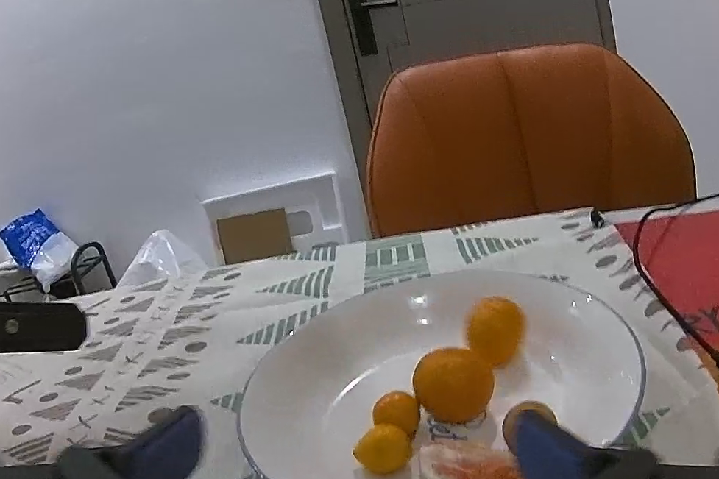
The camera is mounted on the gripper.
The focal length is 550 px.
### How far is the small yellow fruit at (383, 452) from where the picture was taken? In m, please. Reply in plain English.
The camera sees the small yellow fruit at (383, 452) at a depth of 0.251 meters.

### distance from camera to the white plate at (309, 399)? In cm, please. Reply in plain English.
In camera coordinates, the white plate at (309, 399) has a depth of 30.9 centimeters.

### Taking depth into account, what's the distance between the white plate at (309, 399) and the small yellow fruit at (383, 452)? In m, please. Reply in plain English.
From the white plate at (309, 399) to the small yellow fruit at (383, 452) it is 0.071 meters.

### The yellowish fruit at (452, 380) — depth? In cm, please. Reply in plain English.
The yellowish fruit at (452, 380) is at a depth of 26.6 centimeters.

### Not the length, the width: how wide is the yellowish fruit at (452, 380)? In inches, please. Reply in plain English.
To grasp the yellowish fruit at (452, 380), the gripper must open about 1.6 inches.

